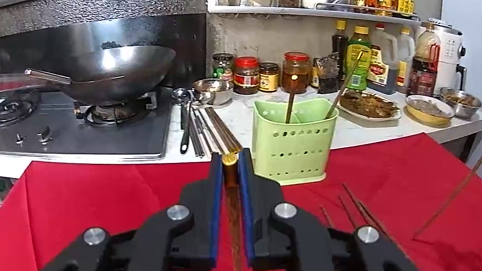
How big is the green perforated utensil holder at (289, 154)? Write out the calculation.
True size ≈ 14.9 cm
Opposite edges: (294, 103), (294, 183)
Size in pixels = 183 − 103 = 80 px
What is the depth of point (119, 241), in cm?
6.9
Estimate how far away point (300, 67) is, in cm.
86.0
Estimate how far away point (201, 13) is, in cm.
83.8
